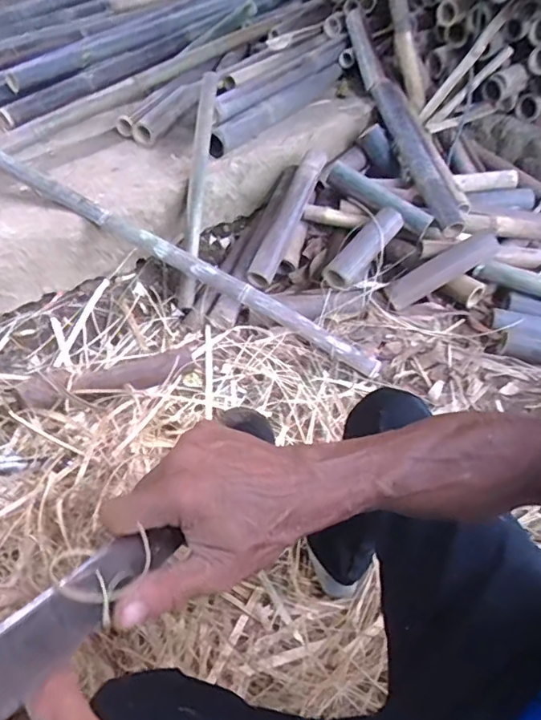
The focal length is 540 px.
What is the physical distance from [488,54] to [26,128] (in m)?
1.456

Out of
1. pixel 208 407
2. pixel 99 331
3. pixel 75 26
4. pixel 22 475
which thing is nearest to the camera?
pixel 22 475

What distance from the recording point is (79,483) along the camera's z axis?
1.033m

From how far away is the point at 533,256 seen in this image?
5.292ft

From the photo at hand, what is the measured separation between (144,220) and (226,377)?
511 mm

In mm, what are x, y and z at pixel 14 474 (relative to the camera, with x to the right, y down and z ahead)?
(-530, 236, 1109)

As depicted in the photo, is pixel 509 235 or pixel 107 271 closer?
pixel 107 271

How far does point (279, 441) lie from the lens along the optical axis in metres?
1.222

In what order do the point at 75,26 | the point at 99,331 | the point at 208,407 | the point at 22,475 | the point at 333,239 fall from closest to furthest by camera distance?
1. the point at 22,475
2. the point at 208,407
3. the point at 99,331
4. the point at 333,239
5. the point at 75,26

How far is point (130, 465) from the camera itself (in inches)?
41.51

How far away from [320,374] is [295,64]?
1.124 metres

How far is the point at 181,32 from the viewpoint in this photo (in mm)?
1972

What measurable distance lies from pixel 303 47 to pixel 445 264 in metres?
0.953

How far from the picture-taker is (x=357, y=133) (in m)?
1.787

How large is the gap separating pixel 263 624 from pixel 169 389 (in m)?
0.570

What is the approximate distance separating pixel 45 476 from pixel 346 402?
26.09 inches

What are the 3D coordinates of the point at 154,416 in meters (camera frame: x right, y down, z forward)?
(-0.264, 0.129, 1.224)

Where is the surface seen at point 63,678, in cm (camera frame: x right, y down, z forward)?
(-9.3, 14.4, 24.2)

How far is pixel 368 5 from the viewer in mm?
2021

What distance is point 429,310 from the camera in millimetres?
1520

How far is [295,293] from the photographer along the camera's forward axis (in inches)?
58.24

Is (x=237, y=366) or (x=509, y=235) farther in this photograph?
(x=509, y=235)
